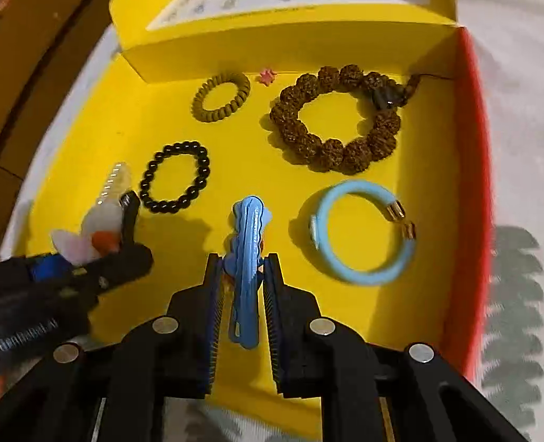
### From the camera's viewpoint, is the point at column 91, row 167 closer in than the point at column 414, row 169? Write 1 for yes and 0 for no.
0

### Depth-wise, which is further back, the point at column 212, row 240 or the point at column 349, row 404? Answer in a sentence.
I'd go with the point at column 212, row 240.

### Is the point at column 56, row 38 farther from the camera than the point at column 492, row 38, or is it the other way around? Answer in a sentence.
That's the point at column 56, row 38.

### If I drew a straight line from the point at column 351, row 234 to the point at column 212, row 240, how long would it be? Tell me briefly.
Best guess: 9.4 cm.

### Compute the depth of the point at column 351, row 234 in camera coordinates. Answer in a sentence.
I'd say 19.5 cm.

### dist the point at column 492, row 38 to the point at column 56, row 38? Tell me briefly.
About 111.1 cm.

### Could you tell me how far apart the point at column 91, row 167 and the point at column 414, row 169 really are? Tell me briefly.
Estimated: 28.8 cm.

